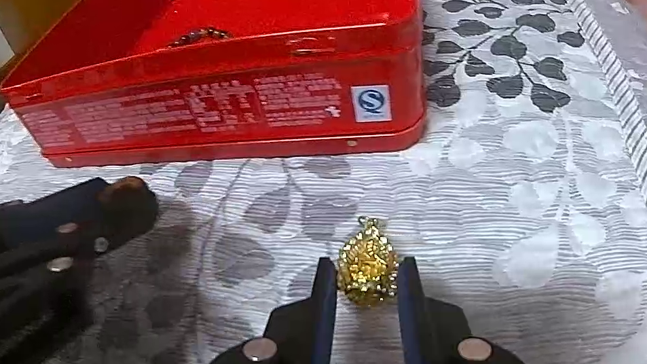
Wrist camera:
### Checking: how far is the grey leaf-patterned cloth from my camera right now?
Roughly 188 millimeters

### Checking: how far is the gold pendant from my camera right now?
Roughly 123 millimeters

### How far should the jaws open to grab the gold pendant?
Roughly 19 millimeters

